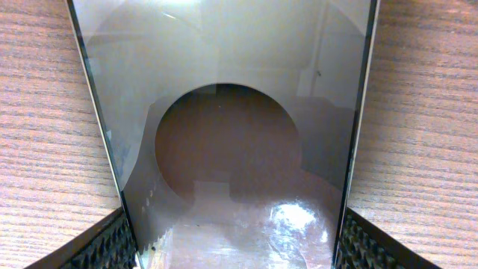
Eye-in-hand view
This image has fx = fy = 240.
Give me the range from the camera to the phone. (Unit: cm) -> 6.5
Which way and how far, horizontally and vertically, to line the fingers up with the phone? (Unit: cm) -> 0.2 left; 5.7 up
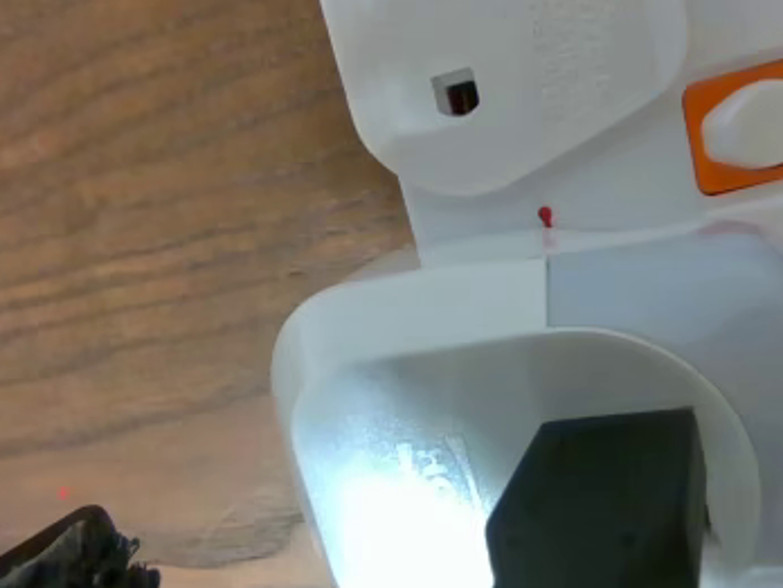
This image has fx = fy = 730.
Give me the range from the camera to the unused outlet @ (457, 95). (Unit: cm) -> 10.7
Which way and how far, horizontally and vertically, to line the fingers up with the unused outlet @ (457, 95)? (Unit: cm) -> 0.1 left; 5.1 up
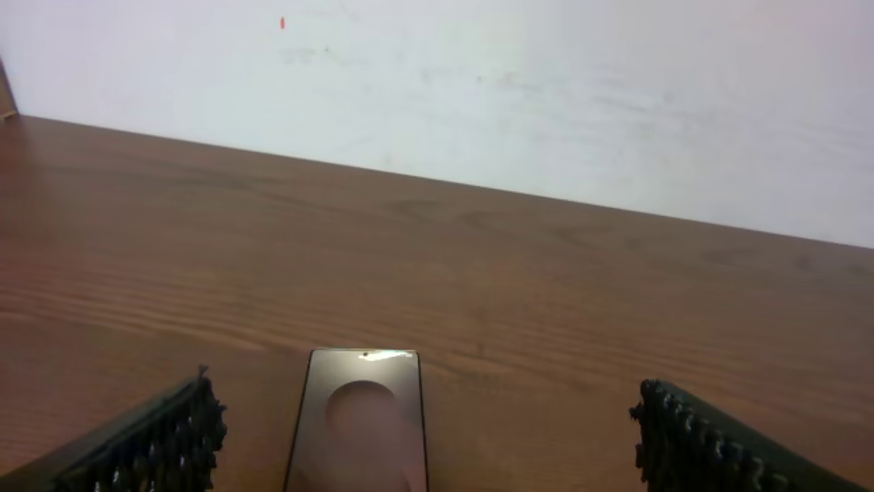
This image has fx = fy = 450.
Give me the range from the camera to the phone. (Unit: cm) -> 25.7
Which way and how far, horizontally and vertically, to line the fingers up with the phone? (Unit: cm) -> 4.6 left; 14.8 down
